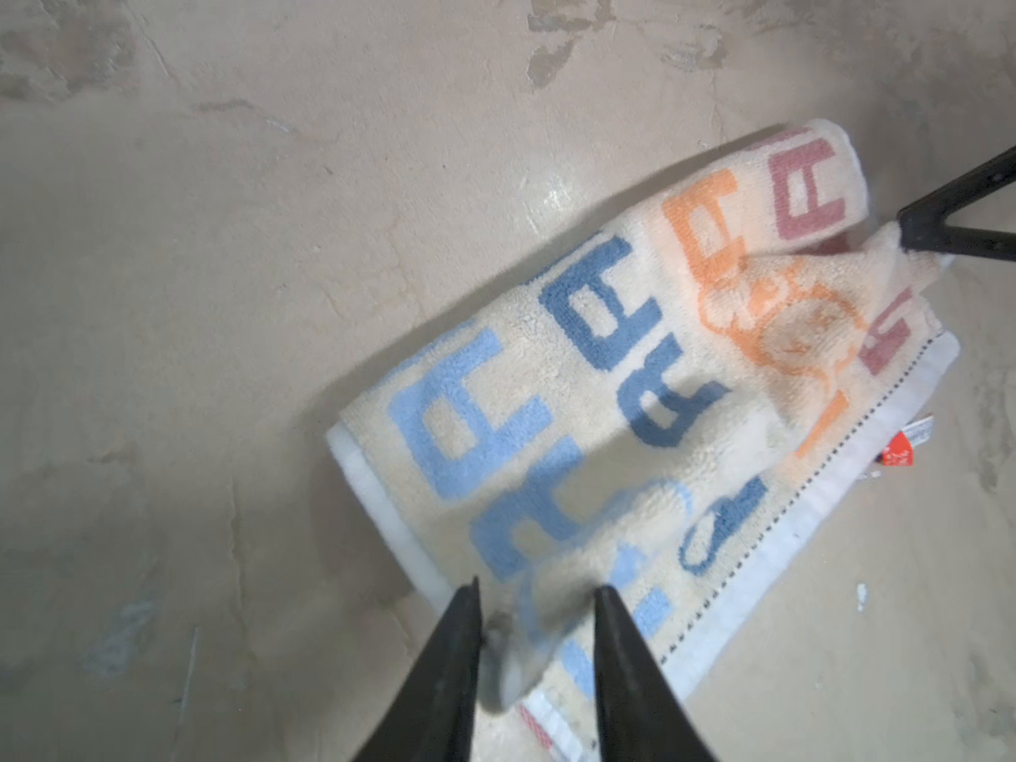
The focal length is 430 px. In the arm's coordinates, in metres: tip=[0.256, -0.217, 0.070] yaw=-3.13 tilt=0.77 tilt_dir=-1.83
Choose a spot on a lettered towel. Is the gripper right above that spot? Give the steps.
Lettered towel: pixel (611, 369)
Where the gripper would land: (496, 572)
Gap right in the image ~ 0.036 m
Gap up in the image ~ 0.065 m
Image right, in the arm's axes = (cos(yaw), sin(yaw)) = (cos(-3.13), sin(-3.13)) = (-1.000, -0.012)
Image up, in the arm's axes = (-sin(yaw), cos(yaw)) = (0.012, -1.000)
Move = gap right * image right + gap up * image up = 0.036 * (-1.000, -0.012) + 0.065 * (0.012, -1.000) = (-0.035, -0.065) m
New position = tip + move = (0.256, -0.217) + (-0.035, -0.065) = (0.221, -0.282) m
Distance to move = sqrt((-0.035)**2 + (-0.065)**2) = 0.074 m
Lined up (within 0.02 m)? 0.074 >= 0.02, so no
